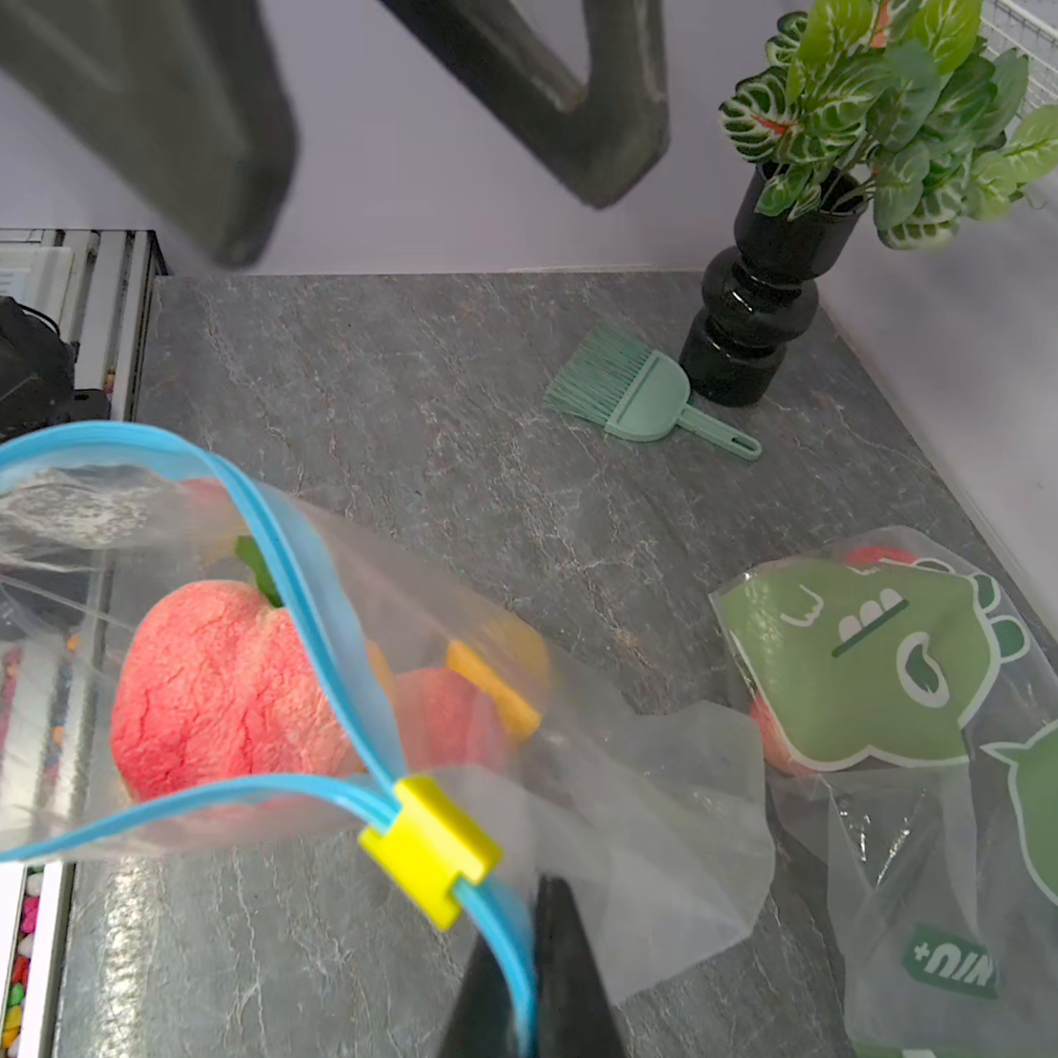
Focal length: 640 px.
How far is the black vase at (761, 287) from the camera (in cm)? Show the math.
True size ≈ 9.9 cm
Edges: (710, 264), (815, 312)
Size in the image = √((815 - 710)² + (312 - 264)²) = 115 px
Distance from the camera = focal length × true size / size in the image = 640 × 9.9 / 115 = 55.1 cm
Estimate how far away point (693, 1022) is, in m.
0.344
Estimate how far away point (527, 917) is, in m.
0.084
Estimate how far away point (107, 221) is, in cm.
60.7
